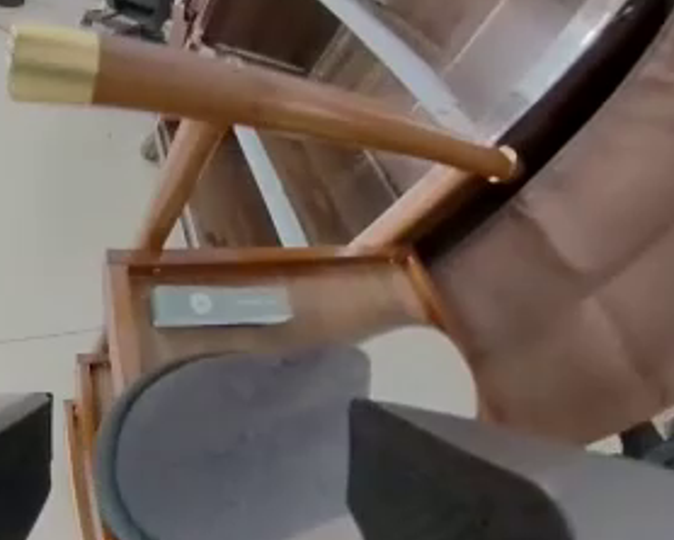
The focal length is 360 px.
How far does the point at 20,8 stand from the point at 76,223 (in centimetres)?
136.3

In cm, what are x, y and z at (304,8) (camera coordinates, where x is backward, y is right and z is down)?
(-84.9, -4.3, -69.3)

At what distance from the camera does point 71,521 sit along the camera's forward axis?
531 millimetres

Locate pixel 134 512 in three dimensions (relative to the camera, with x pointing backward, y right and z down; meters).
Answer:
(-0.118, -0.070, 0.099)

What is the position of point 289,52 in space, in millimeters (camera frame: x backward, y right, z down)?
(-955, -103, -627)

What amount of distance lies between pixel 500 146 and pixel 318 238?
0.35m

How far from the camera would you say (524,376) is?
366mm

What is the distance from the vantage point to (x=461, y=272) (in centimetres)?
39.8

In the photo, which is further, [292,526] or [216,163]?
[216,163]

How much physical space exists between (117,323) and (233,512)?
109 millimetres

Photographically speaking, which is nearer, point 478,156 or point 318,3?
point 478,156

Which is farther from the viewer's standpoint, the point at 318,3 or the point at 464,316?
the point at 318,3

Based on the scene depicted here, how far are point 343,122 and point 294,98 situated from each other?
0.114ft

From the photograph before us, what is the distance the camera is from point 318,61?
1035mm

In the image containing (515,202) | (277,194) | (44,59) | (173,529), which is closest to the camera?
(44,59)

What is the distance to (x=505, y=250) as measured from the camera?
368 mm

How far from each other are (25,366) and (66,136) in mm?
754

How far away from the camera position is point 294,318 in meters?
0.26

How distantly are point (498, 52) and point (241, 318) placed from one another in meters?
0.78

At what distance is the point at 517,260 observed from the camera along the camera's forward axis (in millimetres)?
363

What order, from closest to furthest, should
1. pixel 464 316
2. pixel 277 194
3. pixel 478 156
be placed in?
1. pixel 478 156
2. pixel 464 316
3. pixel 277 194

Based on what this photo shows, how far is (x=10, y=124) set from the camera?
2.529 ft

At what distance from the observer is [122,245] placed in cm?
86.0
